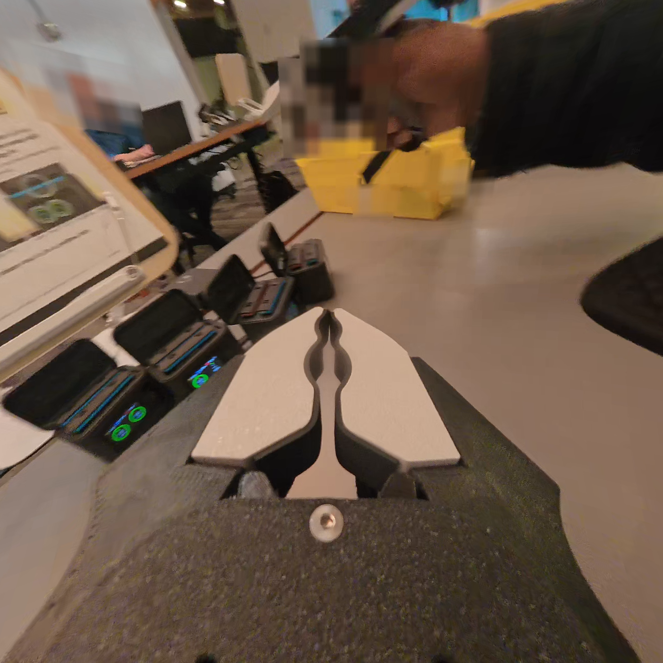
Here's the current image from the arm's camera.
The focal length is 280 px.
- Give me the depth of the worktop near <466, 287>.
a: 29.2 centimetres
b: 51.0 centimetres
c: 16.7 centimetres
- a
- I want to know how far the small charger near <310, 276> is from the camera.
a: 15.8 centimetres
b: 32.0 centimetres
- b
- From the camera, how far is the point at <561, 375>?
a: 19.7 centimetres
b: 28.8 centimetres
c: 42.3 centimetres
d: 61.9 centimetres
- a
